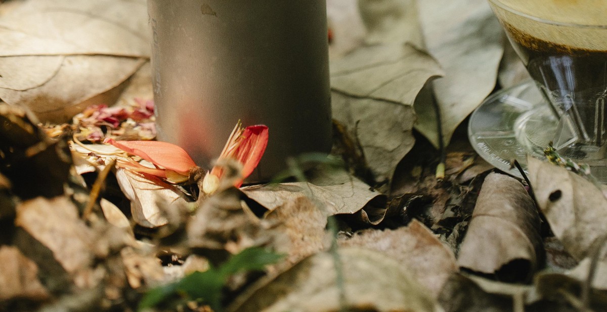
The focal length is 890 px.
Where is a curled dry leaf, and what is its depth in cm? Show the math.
Position in the image: (380, 100)
Opposite edges: (376, 179), (385, 45)
Span in the image = √((385 − 376)² + (179 − 45)²) = 134 px
Physical span ≈ 6.1 cm
Distance = focal length × physical span / span in the image = 890 × 6.1 / 134 = 40.5 cm
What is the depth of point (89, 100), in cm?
40.4
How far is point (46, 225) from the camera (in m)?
0.296
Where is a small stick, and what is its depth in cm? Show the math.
Position in the image: (97, 189)
Opposite edges: (83, 218), (112, 159)
Span in the image = √((112 − 83)² + (218 − 159)²) = 66 px
Physical span ≈ 2.2 cm
Distance = focal length × physical span / span in the image = 890 × 2.2 / 66 = 29.7 cm
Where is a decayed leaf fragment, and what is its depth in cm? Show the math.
Position in the image: (324, 195)
Opposite edges: (242, 189), (385, 200)
Span in the image = √((385 − 242)² + (200 − 189)²) = 143 px
Physical span ≈ 5.6 cm
Distance = focal length × physical span / span in the image = 890 × 5.6 / 143 = 34.9 cm
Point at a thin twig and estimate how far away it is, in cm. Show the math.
Position in the image: (440, 141)
Opposite edges: (433, 93), (442, 178)
Span in the image = √((442 − 433)² + (178 − 93)²) = 85 px
Physical span ≈ 3.8 cm
Distance = focal length × physical span / span in the image = 890 × 3.8 / 85 = 39.8 cm
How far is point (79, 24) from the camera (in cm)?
41.3
